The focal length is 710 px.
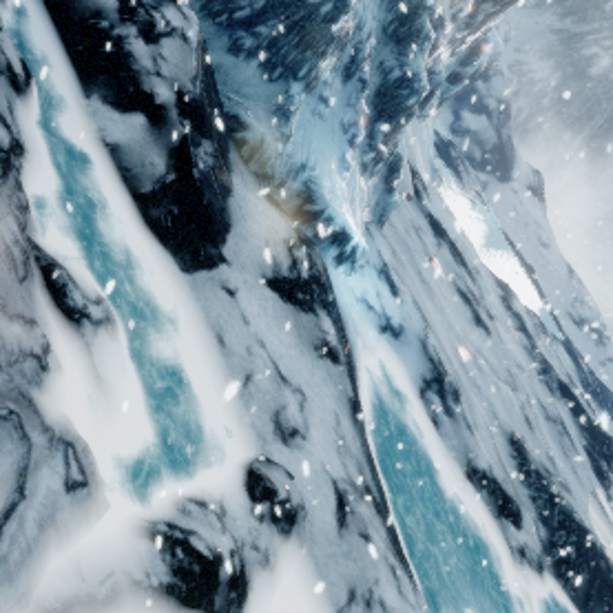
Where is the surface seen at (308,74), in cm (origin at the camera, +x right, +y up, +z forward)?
(0, 501, 1508)

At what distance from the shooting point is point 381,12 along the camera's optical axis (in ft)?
58.1

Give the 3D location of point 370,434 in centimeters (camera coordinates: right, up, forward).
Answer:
(99, -220, 1344)

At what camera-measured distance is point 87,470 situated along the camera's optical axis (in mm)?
6281

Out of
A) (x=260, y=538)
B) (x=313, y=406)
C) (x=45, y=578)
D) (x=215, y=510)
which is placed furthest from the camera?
(x=313, y=406)

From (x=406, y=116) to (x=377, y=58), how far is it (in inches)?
65.6

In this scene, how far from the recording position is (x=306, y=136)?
1537cm

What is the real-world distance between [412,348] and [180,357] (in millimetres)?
9647

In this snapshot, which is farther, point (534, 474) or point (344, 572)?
point (534, 474)

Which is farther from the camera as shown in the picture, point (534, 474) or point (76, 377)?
point (534, 474)

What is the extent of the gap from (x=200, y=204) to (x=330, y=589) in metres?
5.22

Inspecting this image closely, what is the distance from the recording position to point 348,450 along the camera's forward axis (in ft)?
36.6

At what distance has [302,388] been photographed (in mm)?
10709

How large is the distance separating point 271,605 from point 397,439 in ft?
23.0

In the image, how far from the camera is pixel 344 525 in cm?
999

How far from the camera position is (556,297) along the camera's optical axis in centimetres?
6272

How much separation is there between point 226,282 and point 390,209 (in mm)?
11163

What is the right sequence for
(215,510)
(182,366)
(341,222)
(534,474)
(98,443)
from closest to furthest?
1. (98,443)
2. (215,510)
3. (182,366)
4. (341,222)
5. (534,474)

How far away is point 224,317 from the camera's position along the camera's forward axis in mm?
9870

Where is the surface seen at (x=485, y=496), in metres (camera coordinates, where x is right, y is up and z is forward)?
(3.72, -4.09, 17.54)

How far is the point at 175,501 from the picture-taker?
7.40m

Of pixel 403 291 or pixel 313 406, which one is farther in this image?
pixel 403 291

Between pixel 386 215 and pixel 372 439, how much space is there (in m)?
8.48
